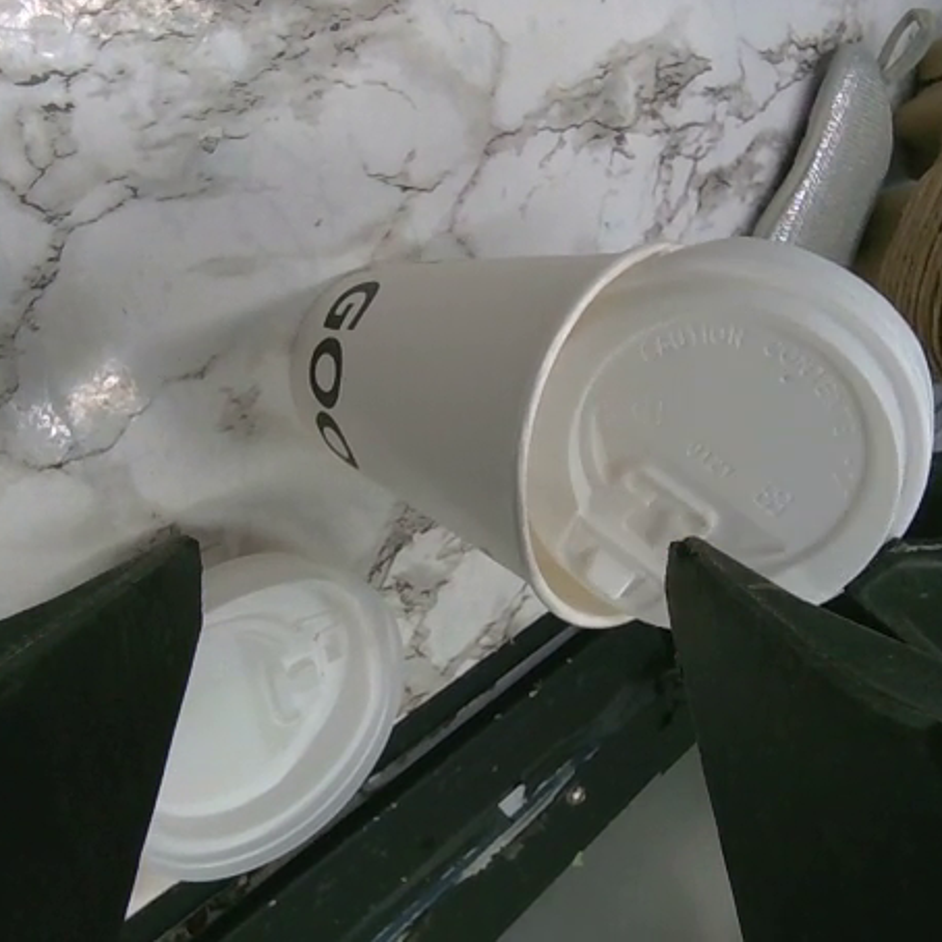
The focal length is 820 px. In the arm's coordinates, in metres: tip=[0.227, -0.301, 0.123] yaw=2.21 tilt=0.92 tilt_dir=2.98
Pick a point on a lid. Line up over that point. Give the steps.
Lid: pixel (289, 708)
Going straight down, the gripper lands at: (178, 440)
Error right in the image ≈ 0.019 m
Error up in the image ≈ -0.088 m
Image right, in the arm's axes = (cos(yaw), sin(yaw)) = (cos(2.21), sin(2.21)) = (-0.597, 0.803)
Image up, in the arm's axes = (-sin(yaw), cos(yaw)) = (-0.803, -0.597)
Move = error right × image right + error up × image up = 0.019 × (-0.597, 0.803) + (-0.088) × (-0.803, -0.597) = (0.059, 0.068) m
New position = tip + move = (0.227, -0.301) + (0.059, 0.068) = (0.286, -0.233) m
Distance to move = √(0.059² + 0.068²) = 0.090 m
Lined up to begin with (within 0.02 m)? 0.090 ≥ 0.02, so no
